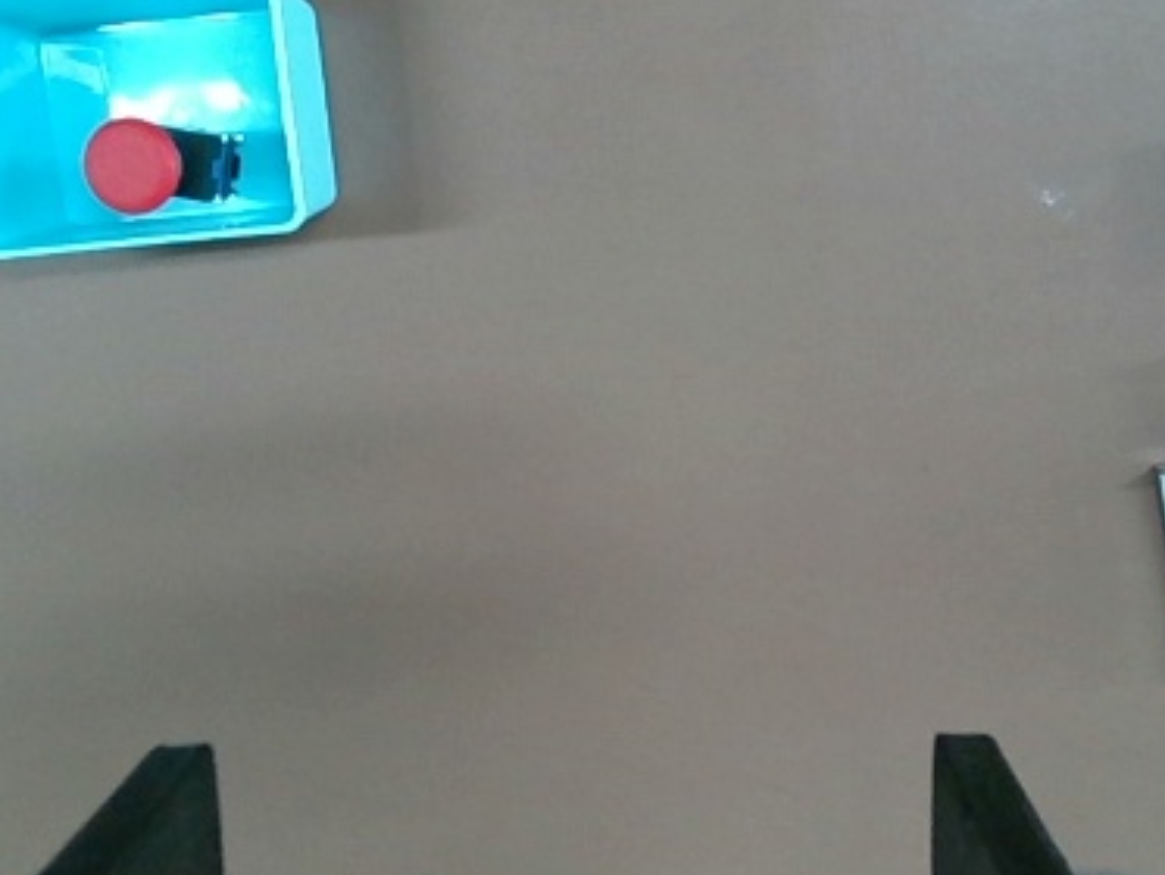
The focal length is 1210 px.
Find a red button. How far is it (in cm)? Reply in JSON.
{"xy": [132, 164], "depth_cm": 47.8}
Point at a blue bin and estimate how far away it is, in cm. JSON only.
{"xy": [207, 48], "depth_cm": 55.1}
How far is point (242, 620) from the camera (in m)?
0.585
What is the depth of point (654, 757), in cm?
58.7
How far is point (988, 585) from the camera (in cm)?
57.1
